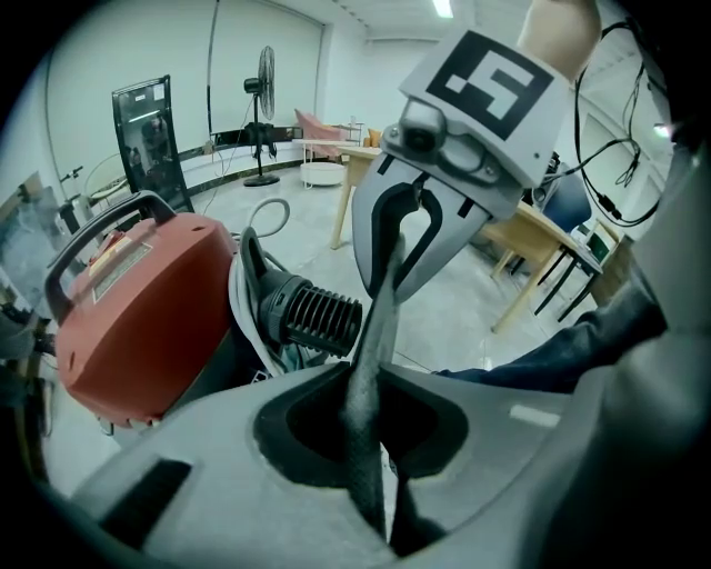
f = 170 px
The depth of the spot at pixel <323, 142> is 118 centimeters.
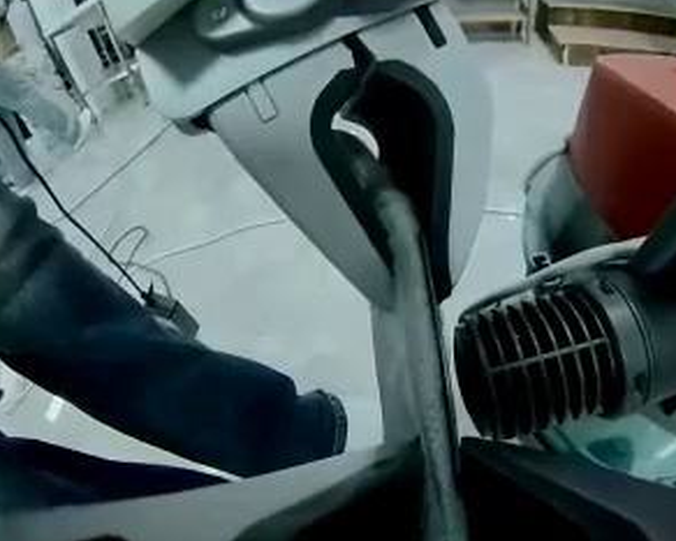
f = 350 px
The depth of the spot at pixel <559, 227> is 18 centimeters.
